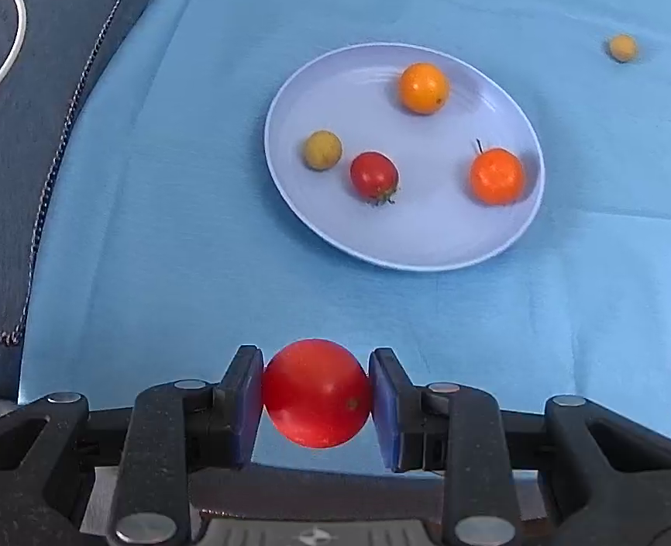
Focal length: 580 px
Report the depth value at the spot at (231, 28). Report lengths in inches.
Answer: 17.3 inches
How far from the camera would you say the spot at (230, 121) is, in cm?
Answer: 39.8 centimeters
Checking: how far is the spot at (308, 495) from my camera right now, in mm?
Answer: 305 millimeters
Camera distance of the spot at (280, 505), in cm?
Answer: 30.1 centimeters
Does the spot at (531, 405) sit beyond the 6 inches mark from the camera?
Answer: yes
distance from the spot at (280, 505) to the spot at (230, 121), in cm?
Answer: 26.0 centimeters
